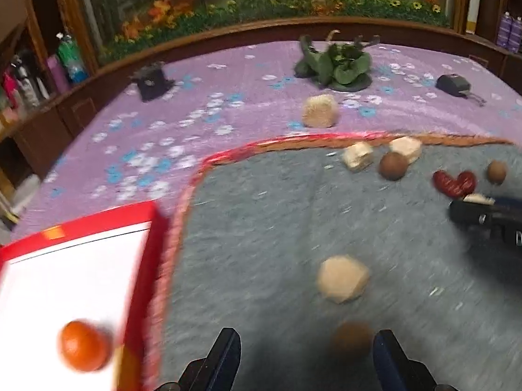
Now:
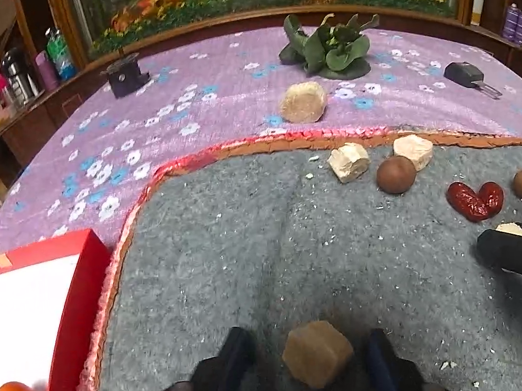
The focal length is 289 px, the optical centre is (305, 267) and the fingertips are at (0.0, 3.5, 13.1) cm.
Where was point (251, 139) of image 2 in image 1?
[281, 138]
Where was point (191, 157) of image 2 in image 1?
[234, 150]
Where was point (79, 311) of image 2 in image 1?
[150, 260]
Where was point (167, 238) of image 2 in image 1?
[222, 209]
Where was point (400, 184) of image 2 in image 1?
[397, 172]
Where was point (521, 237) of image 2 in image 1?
[483, 204]
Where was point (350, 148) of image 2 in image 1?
[359, 145]
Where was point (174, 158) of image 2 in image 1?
[217, 152]
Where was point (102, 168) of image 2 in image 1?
[146, 159]
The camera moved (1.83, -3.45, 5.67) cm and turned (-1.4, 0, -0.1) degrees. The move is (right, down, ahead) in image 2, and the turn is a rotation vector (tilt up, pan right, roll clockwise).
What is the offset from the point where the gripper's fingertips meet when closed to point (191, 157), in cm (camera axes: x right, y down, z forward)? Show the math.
Same point in image 1: (234, 150)
Lens distortion: too large to triangulate
Depth by eye ≈ 19.9 cm
Right of the camera ≈ -8.8 cm
Down from the camera ≈ -8.5 cm
Offset = (right, down, depth) - fingertips = (-8.8, -8.5, 19.9) - (0.0, 3.5, 13.1) = (-8.8, -12.0, 6.8) cm
Between the fingers? no
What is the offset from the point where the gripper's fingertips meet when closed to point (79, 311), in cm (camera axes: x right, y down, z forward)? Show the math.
Same point in image 1: (150, 260)
Lens distortion: too large to triangulate
Depth by eye ≈ 12.4 cm
Right of the camera ≈ -12.7 cm
Down from the camera ≈ 2.5 cm
Offset = (right, down, depth) - fingertips = (-12.7, 2.5, 12.4) - (0.0, 3.5, 13.1) = (-12.7, -1.0, -0.7) cm
Between the fingers? no
